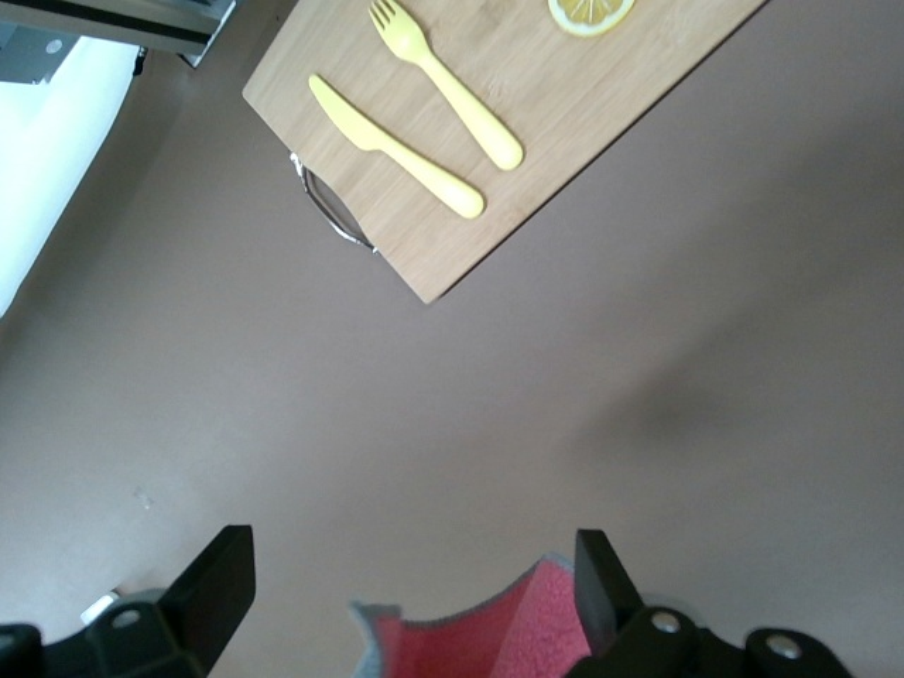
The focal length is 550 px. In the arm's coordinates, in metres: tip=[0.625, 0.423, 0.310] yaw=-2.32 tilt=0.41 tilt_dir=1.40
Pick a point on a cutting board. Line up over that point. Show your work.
Cutting board: at (567, 92)
Spot straight below the gripper: (570, 295)
Gap right in the picture ≈ -0.007 m
Gap up in the picture ≈ 0.147 m
Picture right, in the arm's axes = (cos(yaw), sin(yaw)) = (cos(-2.32), sin(-2.32)) = (-0.681, -0.732)
Picture up, in the arm's axes = (-sin(yaw), cos(yaw)) = (0.732, -0.681)
Move = gap right × picture right + gap up × picture up = -0.007 × (-0.681, -0.732) + 0.147 × (0.732, -0.681) = (0.112, -0.095) m
Goal = tip + move = (0.625, 0.423) + (0.112, -0.095) = (0.737, 0.328) m
Distance to move = √(0.112² + (-0.095)²) = 0.147 m
Already lined up (within 0.02 m)? 0.147 ≥ 0.02, so no
